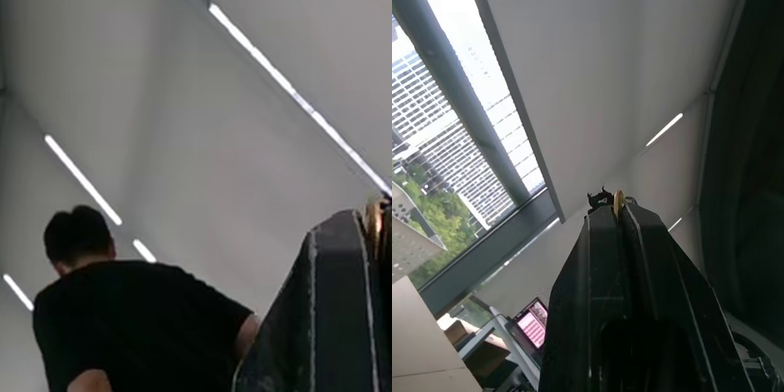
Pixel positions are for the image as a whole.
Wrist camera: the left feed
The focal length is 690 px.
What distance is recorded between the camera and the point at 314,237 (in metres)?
0.08

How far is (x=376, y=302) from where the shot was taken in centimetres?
6.5

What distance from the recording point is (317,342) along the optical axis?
6.0 centimetres

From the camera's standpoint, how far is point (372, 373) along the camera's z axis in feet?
0.19

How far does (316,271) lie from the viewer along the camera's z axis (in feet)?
0.22

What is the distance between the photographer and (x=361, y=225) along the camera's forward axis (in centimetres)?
8.3
